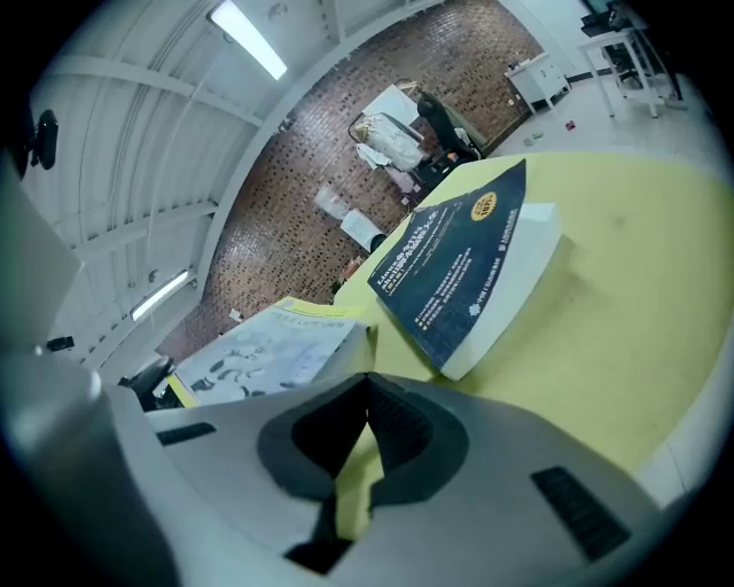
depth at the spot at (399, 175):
178 cm
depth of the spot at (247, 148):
187 cm
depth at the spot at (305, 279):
305 cm
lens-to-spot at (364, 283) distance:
48 cm
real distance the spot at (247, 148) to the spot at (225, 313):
351 cm
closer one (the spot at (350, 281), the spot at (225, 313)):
the spot at (350, 281)
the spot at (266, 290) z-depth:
318 cm
